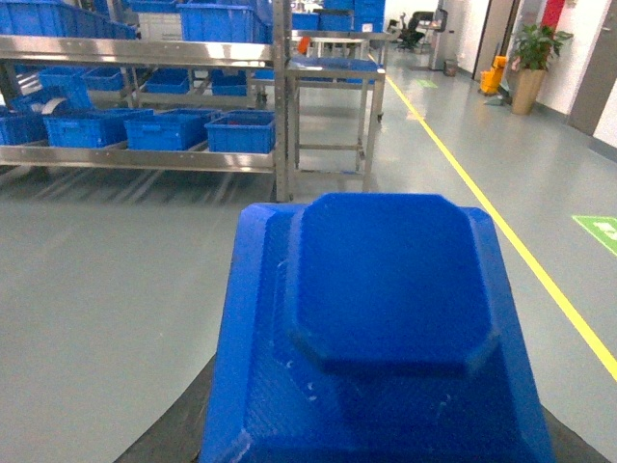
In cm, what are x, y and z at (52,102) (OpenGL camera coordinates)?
(-165.1, 87.0, -242.9)

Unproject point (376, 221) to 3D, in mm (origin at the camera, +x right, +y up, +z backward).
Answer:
(10, 3, -65)

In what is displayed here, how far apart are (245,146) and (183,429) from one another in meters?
2.170

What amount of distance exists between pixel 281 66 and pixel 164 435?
7.063ft

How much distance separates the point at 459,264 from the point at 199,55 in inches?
81.80

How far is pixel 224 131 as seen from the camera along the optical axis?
2.098m

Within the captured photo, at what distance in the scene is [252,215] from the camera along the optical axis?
0.070 metres

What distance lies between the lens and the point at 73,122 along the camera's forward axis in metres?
2.129

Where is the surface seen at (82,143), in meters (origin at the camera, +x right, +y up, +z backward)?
(-1.320, 0.554, -2.190)

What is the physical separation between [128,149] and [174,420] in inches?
94.12

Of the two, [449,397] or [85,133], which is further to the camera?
[85,133]

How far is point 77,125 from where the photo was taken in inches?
84.40

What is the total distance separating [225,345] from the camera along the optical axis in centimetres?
6.4

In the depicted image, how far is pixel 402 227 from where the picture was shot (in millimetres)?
65

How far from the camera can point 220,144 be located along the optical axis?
212.8cm

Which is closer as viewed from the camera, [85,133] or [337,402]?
[337,402]

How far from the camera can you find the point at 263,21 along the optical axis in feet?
6.781

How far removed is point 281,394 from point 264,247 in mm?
24

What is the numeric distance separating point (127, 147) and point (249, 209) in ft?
8.405

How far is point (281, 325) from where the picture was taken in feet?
0.207
